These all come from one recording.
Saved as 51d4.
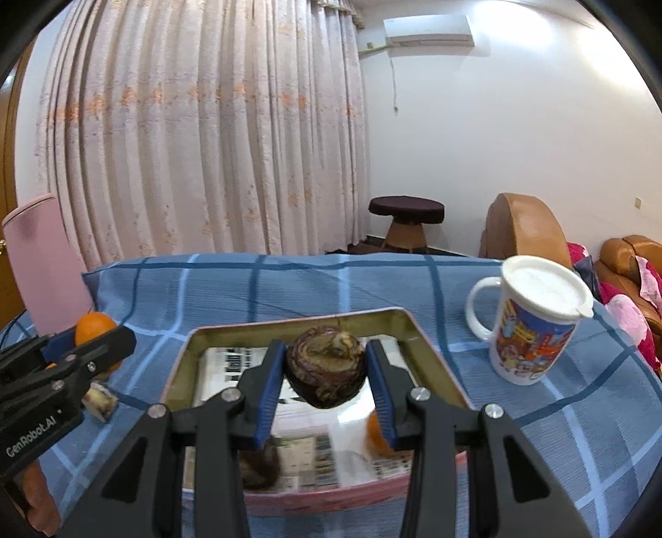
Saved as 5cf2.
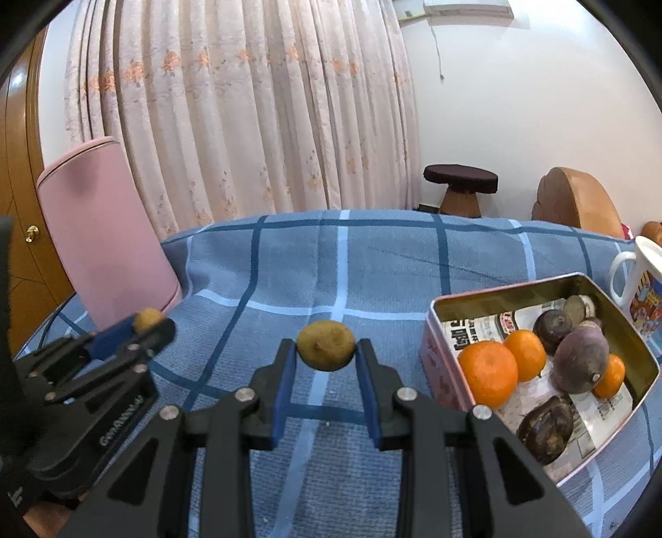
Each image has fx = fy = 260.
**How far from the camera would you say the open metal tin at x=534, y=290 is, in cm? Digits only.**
17.2

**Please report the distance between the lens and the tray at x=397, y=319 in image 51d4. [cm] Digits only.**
23.2

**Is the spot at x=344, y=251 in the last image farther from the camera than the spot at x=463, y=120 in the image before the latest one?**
nope

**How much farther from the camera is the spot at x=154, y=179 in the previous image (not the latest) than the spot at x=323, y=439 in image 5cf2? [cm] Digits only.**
75.8

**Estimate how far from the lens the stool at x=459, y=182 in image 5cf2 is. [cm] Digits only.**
157.5

